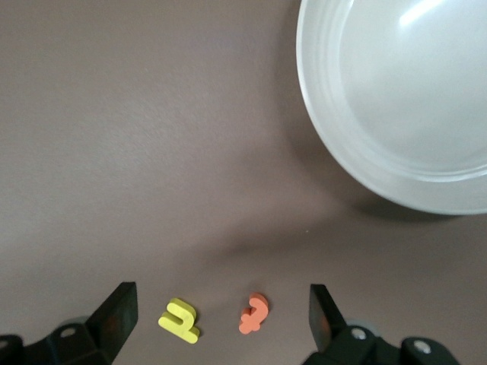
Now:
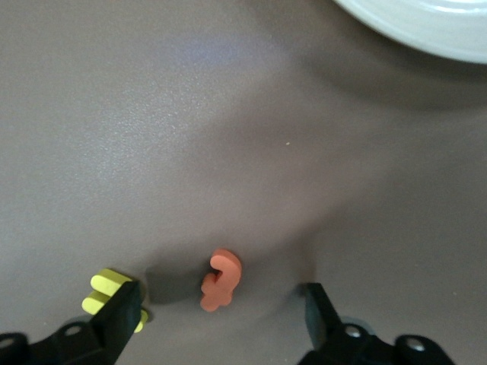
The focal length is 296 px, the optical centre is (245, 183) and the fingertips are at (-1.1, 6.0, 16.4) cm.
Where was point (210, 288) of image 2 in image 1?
[246, 318]
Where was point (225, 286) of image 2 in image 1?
[257, 318]
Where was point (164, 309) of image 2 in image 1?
[212, 328]
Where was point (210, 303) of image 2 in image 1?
[245, 328]
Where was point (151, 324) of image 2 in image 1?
[201, 338]
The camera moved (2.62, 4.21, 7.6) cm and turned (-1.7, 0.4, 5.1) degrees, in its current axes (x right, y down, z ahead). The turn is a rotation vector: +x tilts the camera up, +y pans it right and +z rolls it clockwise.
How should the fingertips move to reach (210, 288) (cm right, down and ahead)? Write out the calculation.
Same point in image 1: (246, 318)
Lens distortion: small
Without the rotation = (246, 318) rotated by (1.7, -0.4, -5.1) degrees = (255, 307)
Shift in x = 255 − 210 = 45 px
Pixels from centre = 255 − 245 = 10 px
Depth = (focal length × move right − pixels from centre × move ahead) ÷ shift = (296 × 2.62 − 10 × 7.6) ÷ 45 = (775.52 − 76) ÷ 45 = 699.52 ÷ 45 = 15.5 cm
Right of the camera = (x − centre x) × depth ÷ focal length = (210 − 245) × 15.5 ÷ 296 = -1.8 cm
Down from the camera = (y − centre y) × depth ÷ focal length = (288 − 183) × 15.5 ÷ 296 = 5.5 cm
Offset = (right, down, depth) − fingertips = (-1.8, 5.5, 15.5) − (-1.1, 6.0, 16.4) = (-0.7, -0.5, -0.9) cm
Between the fingers? yes
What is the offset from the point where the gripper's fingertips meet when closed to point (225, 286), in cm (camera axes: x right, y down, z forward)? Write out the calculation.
Same point in image 1: (257, 318)
Lens distortion: small
Without the rotation = (257, 318) rotated by (1.7, -0.4, -5.1) degrees = (266, 306)
Shift in x = 266 − 225 = 41 px
Pixels from centre = 266 − 245 = 21 px
Depth = (focal length × move right − pixels from centre × move ahead) ÷ shift = (296 × 2.62 − 21 × 7.6) ÷ 41 = (775.52 − 159.6) ÷ 41 = 615.92 ÷ 41 = 15.0 cm
Right of the camera = (x − centre x) × depth ÷ focal length = (225 − 245) × 15.0 ÷ 296 = -1.0 cm
Down from the camera = (y − centre y) × depth ÷ focal length = (286 − 183) × 15.0 ÷ 296 = 5.2 cm
Offset = (right, down, depth) − fingertips = (-1.0, 5.2, 15.0) − (-1.1, 6.0, 16.4) = (0.1, -0.8, -1.4) cm
Between the fingers? yes
